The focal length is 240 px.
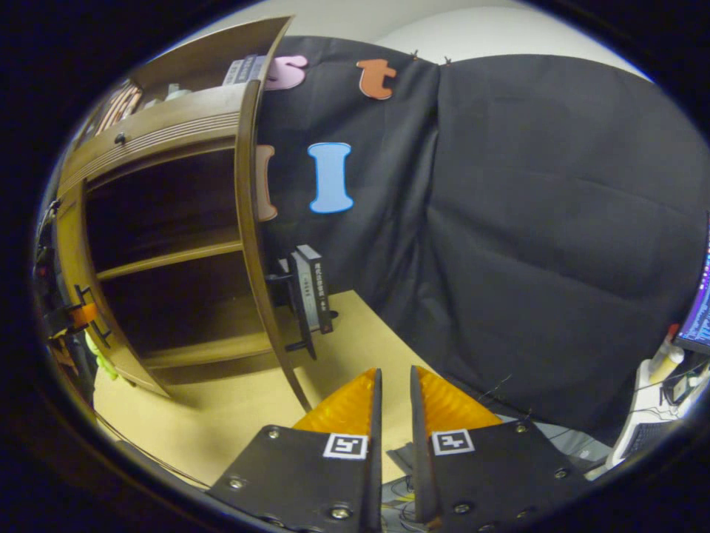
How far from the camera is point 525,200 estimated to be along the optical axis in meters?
0.567

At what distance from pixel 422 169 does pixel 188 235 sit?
3.028 ft

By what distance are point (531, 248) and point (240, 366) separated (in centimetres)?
94.1

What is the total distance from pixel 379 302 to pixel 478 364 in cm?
56.9

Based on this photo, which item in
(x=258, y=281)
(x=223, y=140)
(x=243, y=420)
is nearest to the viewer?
(x=258, y=281)

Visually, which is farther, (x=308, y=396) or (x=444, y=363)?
(x=444, y=363)

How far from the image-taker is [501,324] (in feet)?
2.371

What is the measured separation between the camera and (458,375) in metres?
1.010

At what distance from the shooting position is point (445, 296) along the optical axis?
3.372 ft

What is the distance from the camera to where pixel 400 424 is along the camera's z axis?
14.96 inches

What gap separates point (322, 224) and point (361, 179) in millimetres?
249

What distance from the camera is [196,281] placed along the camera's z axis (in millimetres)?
653

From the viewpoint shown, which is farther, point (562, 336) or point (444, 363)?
point (444, 363)

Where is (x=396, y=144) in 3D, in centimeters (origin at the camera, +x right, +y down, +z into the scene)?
(14.9, -56.8, 84.3)

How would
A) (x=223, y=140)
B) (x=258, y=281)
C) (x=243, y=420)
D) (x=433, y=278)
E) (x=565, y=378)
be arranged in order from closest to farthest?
(x=258, y=281) → (x=223, y=140) → (x=243, y=420) → (x=565, y=378) → (x=433, y=278)

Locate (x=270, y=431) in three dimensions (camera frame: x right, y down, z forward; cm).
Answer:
(-3.5, 6.9, 6.4)

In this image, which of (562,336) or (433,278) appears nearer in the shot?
(562,336)

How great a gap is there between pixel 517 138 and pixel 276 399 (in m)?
1.095

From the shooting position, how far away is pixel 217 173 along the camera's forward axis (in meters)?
0.542

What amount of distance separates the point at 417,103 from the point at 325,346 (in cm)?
116.0

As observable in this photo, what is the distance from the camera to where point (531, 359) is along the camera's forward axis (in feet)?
2.021

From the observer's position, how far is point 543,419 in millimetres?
557

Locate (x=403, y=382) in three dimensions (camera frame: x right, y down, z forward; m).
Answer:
(0.108, 0.318, 0.499)
